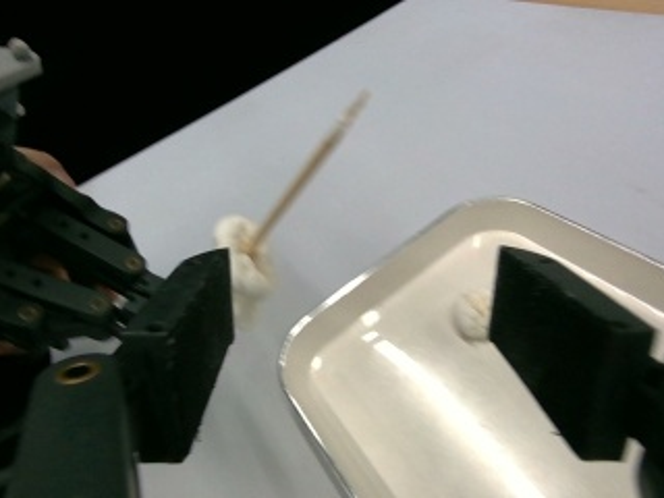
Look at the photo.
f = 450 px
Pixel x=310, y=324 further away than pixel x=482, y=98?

no

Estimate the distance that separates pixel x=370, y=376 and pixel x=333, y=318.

3.4 centimetres

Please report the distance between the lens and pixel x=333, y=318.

22.5 centimetres

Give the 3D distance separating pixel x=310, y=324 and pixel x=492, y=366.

8.4 centimetres

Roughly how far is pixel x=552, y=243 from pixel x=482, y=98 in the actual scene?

16.4 centimetres

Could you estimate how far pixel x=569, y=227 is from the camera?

21.0 centimetres

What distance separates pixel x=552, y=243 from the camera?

22.0 centimetres

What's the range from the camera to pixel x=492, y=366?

19.2 centimetres

